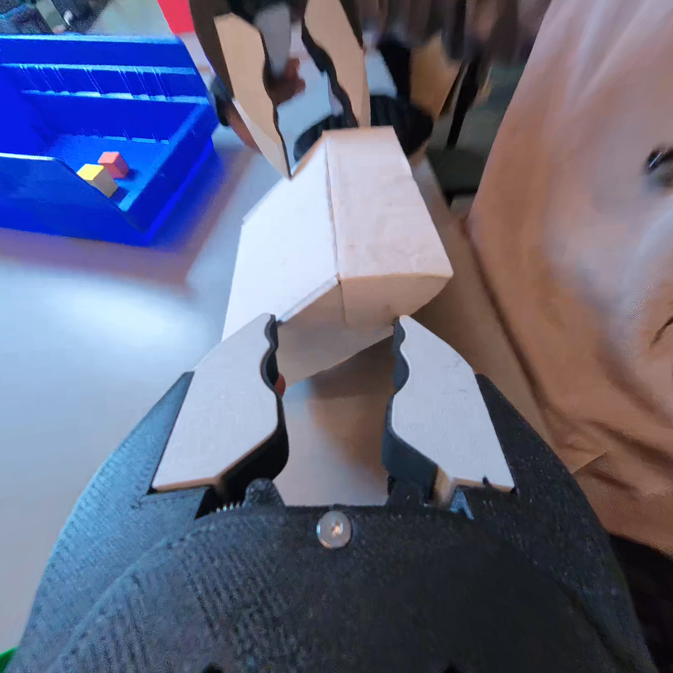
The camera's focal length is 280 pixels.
Prompt: Please tell me the depth of the point at (372,58) as seen from the camera. (Unit: metres) Number only.
Response: 0.480

Prompt: What is the depth value of the blue bin at (109,87) in metres? Number only.
Response: 0.352

Prompt: Which is closer to where the photo was taken from, the shut white mailer box at (379,218) or the grey table at (91,346)?
Response: shut white mailer box

